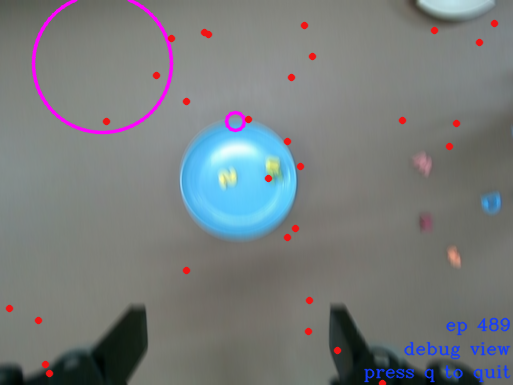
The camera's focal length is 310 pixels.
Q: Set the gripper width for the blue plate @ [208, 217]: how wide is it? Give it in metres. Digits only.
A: 0.198
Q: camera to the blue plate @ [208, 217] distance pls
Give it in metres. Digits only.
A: 0.546
